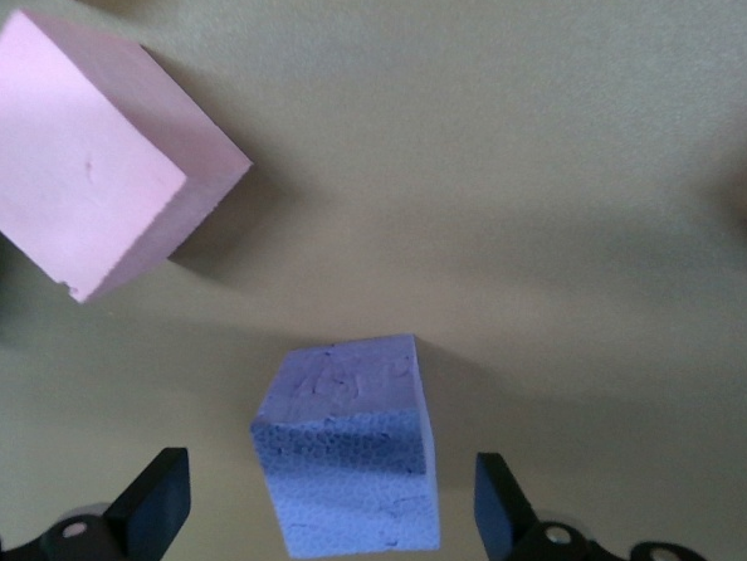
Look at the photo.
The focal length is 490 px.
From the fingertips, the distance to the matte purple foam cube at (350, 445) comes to 12 millimeters.
